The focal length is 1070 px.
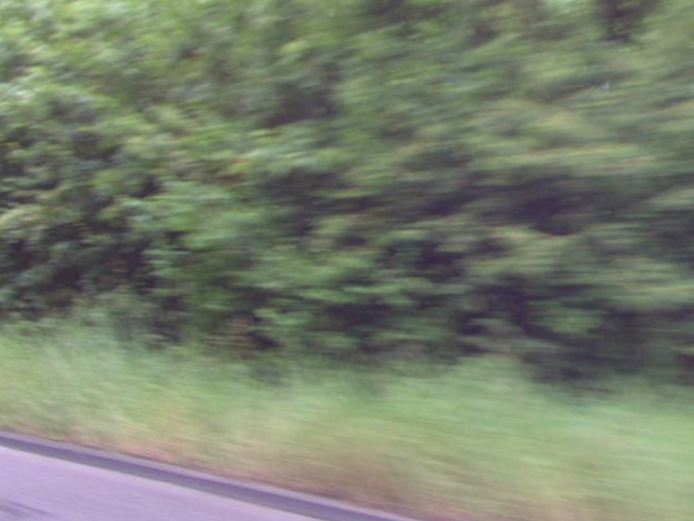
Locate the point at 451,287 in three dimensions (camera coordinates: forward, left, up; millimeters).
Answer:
(9227, -907, -226)

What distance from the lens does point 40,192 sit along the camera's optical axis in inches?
584

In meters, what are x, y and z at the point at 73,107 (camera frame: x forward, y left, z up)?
(13.62, 3.11, 1.75)

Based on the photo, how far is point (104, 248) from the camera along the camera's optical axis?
1415 cm

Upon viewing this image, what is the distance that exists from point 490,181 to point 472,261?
73 centimetres

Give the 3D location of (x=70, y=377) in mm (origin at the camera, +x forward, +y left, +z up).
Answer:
(10906, 2521, -1072)

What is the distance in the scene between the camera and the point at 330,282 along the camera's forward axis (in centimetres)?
960

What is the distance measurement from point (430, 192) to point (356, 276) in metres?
1.03

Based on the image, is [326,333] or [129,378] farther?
[129,378]

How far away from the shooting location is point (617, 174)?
783 cm

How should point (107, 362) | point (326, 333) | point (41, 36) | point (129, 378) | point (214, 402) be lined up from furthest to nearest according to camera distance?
1. point (41, 36)
2. point (107, 362)
3. point (129, 378)
4. point (326, 333)
5. point (214, 402)

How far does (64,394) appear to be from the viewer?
10.5 meters

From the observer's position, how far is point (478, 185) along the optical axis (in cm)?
876

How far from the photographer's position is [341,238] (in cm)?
959

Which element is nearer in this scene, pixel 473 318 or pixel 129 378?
pixel 473 318

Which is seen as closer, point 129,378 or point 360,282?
point 360,282

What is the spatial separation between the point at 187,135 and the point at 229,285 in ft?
6.24

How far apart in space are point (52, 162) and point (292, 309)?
4.68 metres

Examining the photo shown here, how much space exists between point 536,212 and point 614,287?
33.4 inches

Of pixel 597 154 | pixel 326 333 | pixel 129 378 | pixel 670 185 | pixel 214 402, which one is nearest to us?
pixel 597 154

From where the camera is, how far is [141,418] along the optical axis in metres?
9.84

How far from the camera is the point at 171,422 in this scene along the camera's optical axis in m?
9.37

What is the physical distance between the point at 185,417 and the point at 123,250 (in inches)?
181
